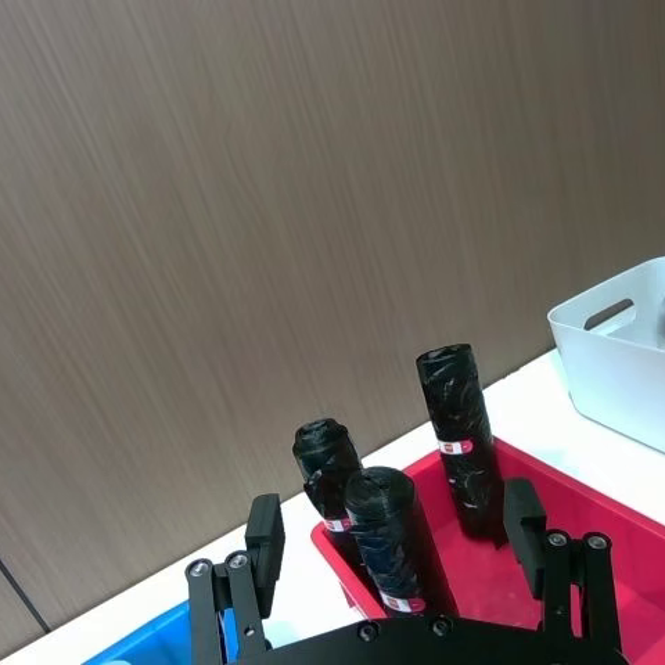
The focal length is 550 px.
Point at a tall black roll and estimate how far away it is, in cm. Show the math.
Pixel: (391, 532)
Endpoints: (363, 558), (431, 534)
Span in pixels = √((431 - 363)² + (558 - 534)²) = 72 px
Actual span ≈ 4.1 cm
Depth = focal length · actual span / span in pixels = 550 · 4.1 / 72 = 31.3 cm
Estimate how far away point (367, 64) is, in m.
0.558
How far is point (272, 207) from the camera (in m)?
0.542
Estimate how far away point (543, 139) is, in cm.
67.8
